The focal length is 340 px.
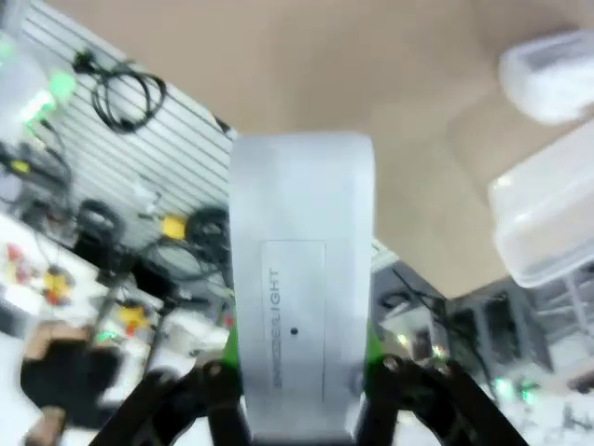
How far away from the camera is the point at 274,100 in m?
0.396

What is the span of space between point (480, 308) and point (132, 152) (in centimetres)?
244.3

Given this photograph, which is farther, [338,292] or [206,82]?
[206,82]

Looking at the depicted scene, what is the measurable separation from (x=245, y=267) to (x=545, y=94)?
0.343 metres

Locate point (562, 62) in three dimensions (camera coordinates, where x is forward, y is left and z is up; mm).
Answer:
(237, -266, 162)

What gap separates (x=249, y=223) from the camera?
0.316 ft

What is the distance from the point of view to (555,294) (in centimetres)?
226.8

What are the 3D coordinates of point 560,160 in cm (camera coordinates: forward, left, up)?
(35.3, -35.3, 8.5)

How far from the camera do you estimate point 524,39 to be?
289 mm

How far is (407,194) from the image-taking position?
19.30 inches

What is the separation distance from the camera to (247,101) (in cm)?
39.9

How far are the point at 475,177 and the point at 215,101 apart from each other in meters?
0.376

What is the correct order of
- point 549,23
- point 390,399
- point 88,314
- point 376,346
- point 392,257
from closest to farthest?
point 390,399 < point 376,346 < point 549,23 < point 392,257 < point 88,314

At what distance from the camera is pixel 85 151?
0.637m

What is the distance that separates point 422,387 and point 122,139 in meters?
0.683

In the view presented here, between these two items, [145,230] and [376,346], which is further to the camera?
[145,230]

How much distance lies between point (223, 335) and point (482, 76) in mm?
966

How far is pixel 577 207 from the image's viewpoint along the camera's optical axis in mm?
455

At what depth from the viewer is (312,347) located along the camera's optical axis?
0.103 m

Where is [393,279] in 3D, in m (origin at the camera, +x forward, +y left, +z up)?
(2.237, -0.655, -0.383)

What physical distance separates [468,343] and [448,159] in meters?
2.326

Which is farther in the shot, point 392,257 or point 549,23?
point 392,257

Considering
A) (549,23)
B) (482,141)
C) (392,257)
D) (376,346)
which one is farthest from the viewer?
(392,257)
